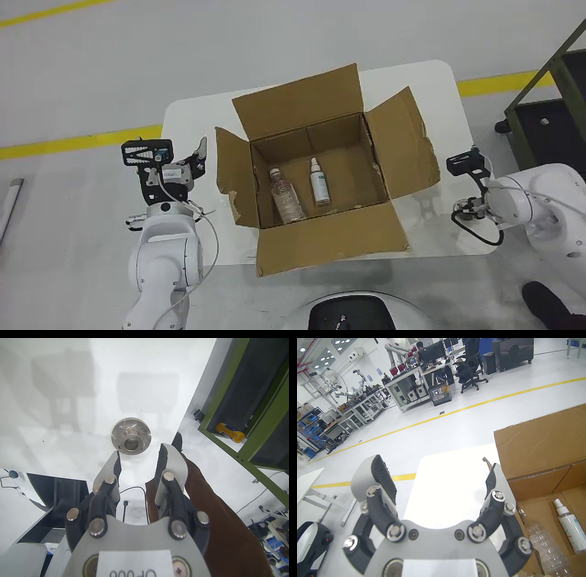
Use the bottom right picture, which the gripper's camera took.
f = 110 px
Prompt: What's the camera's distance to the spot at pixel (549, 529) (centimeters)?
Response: It's roughly 26.9 centimeters from the lens.

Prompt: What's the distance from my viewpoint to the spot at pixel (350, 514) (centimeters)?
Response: About 143.3 centimeters.

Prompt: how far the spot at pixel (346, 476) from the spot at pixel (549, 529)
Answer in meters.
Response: About 2.892 meters, straight-line.

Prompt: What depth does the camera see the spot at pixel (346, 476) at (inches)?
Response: I'd say 84.4 inches.

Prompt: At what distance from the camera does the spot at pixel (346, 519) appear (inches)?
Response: Looks like 54.5 inches.

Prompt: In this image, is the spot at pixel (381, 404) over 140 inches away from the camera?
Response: yes

